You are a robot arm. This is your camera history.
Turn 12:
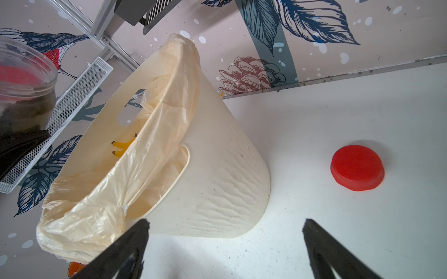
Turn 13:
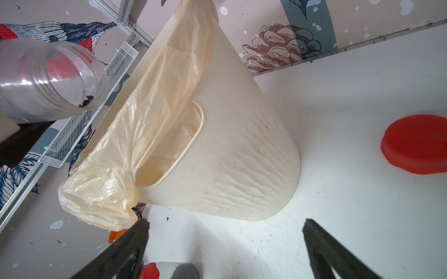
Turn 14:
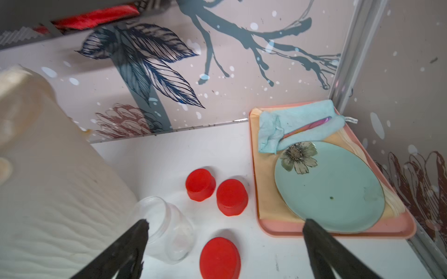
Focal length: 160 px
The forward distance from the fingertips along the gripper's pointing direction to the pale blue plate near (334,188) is 185 mm.
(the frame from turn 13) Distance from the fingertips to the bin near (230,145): 83 mm.
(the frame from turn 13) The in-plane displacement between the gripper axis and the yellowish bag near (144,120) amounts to 57 mm to the left and 49 mm up.
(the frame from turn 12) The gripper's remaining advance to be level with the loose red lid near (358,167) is 148 mm.
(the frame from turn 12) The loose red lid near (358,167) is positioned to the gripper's right.
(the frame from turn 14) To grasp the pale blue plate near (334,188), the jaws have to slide right.
